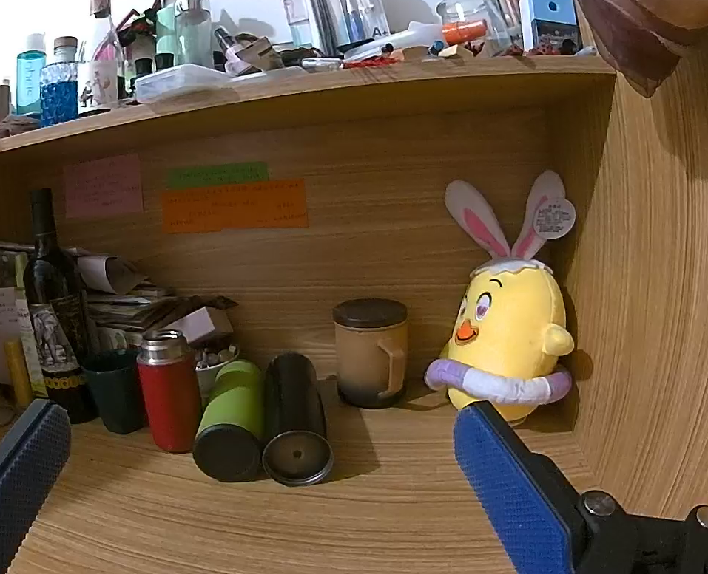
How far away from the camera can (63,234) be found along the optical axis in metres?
0.627

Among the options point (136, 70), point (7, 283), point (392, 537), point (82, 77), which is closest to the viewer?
point (392, 537)

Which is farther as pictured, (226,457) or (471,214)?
(471,214)

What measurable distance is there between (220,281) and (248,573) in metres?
0.418

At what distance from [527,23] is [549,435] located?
16.78 inches

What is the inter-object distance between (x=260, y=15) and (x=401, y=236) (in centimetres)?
35.9

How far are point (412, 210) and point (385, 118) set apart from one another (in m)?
0.120

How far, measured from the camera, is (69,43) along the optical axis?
1.297ft

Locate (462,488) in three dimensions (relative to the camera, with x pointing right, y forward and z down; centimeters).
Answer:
(10.7, 38.7, 18.4)

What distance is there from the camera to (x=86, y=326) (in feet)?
1.637

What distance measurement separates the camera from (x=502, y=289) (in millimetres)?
464

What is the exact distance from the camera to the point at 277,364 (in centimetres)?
54.1

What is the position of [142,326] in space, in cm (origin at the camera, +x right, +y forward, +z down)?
(-26.4, 52.9, 5.2)

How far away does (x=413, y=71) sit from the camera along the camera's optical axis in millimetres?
329

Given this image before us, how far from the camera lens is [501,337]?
0.445 meters

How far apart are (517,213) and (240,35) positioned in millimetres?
406

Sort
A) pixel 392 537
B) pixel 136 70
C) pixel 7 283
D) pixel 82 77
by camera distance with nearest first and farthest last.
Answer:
pixel 392 537 → pixel 82 77 → pixel 136 70 → pixel 7 283

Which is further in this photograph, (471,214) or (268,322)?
(268,322)

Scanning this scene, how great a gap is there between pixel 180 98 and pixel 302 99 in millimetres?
105

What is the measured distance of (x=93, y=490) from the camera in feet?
1.186

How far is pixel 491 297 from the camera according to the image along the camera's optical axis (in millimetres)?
466

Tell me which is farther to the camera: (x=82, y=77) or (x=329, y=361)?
(x=329, y=361)

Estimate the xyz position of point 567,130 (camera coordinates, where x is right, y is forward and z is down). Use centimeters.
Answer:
(24.7, 45.3, -16.9)
